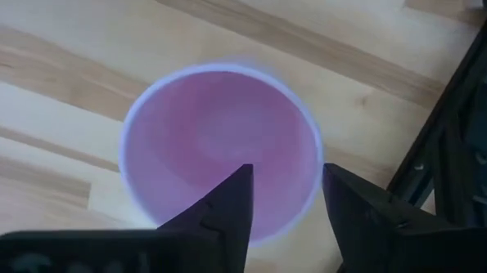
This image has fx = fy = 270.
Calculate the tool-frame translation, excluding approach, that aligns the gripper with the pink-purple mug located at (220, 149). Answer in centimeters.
Left by 4.0 cm / down by 2.4 cm.
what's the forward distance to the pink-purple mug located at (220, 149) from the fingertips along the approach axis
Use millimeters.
About 72 mm.
